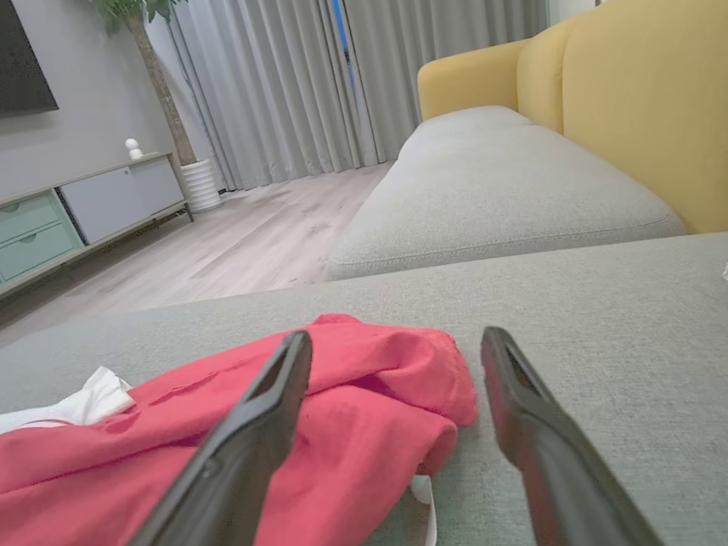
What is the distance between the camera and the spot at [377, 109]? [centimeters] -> 360.1
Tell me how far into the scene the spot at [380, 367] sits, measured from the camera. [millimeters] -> 215
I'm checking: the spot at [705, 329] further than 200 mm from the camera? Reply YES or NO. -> YES
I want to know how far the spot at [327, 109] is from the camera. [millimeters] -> 3689
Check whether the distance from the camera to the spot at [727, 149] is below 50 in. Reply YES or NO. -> YES
